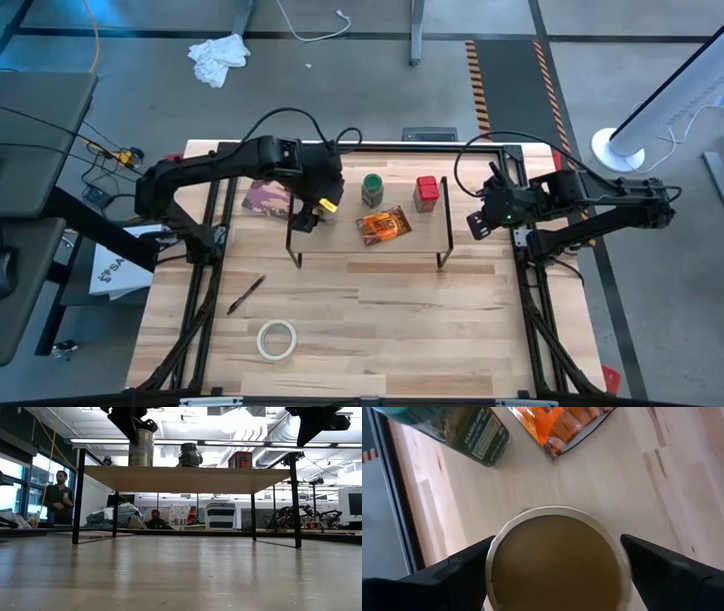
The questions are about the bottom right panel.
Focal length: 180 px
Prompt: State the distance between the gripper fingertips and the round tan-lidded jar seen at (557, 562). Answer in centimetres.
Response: 2.9 cm.

